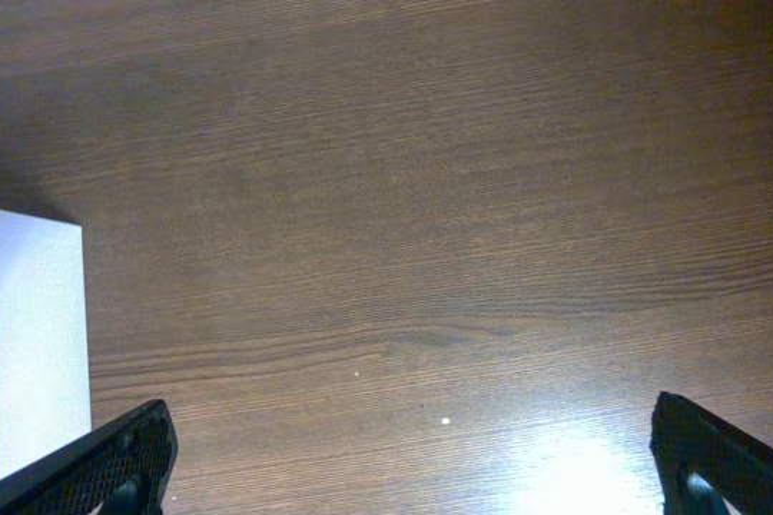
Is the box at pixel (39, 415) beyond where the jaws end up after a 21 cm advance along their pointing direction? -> no
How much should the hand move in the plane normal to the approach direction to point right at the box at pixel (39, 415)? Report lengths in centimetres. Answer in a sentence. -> Shift 23.6 cm left and 15.0 cm down.
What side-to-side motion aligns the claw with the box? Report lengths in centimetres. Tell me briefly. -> Approximately 23.6 cm left.
